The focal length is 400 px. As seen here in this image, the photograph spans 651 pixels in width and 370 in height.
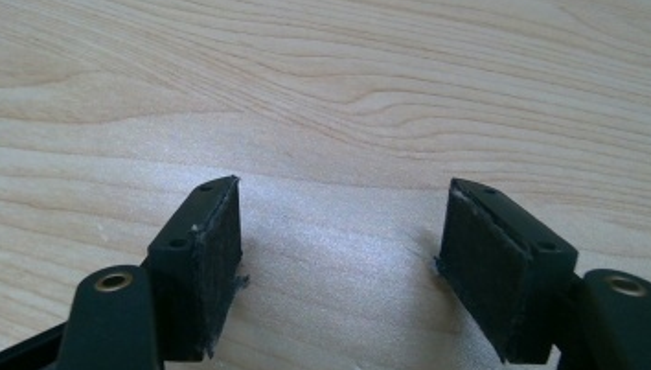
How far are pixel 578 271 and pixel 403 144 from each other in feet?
0.191

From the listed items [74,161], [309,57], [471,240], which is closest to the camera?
[471,240]

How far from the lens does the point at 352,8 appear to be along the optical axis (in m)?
0.160

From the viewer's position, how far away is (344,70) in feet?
0.466

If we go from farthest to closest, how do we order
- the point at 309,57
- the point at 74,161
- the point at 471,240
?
1. the point at 309,57
2. the point at 74,161
3. the point at 471,240

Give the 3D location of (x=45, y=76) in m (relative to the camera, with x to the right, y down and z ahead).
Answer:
(-0.098, -0.038, 0.136)

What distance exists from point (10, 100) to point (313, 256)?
0.116 meters

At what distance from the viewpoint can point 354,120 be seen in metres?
0.130

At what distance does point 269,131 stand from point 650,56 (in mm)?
142

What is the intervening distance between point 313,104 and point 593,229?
9.0 cm

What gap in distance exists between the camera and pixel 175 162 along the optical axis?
119mm

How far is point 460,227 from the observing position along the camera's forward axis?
0.280 feet

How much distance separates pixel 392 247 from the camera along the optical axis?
0.108m

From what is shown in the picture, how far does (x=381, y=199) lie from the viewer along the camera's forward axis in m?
0.115

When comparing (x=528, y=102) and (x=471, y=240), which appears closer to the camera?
(x=471, y=240)

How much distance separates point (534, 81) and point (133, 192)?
13.7 cm

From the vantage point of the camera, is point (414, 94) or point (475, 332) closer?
point (475, 332)

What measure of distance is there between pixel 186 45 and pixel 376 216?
9.5cm

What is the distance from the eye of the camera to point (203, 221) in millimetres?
71

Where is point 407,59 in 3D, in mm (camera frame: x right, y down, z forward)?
(29, -45, 146)

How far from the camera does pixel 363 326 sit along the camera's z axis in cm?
9.7

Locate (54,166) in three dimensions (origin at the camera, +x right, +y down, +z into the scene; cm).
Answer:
(-8.2, -0.6, 11.7)

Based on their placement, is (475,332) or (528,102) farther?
(528,102)
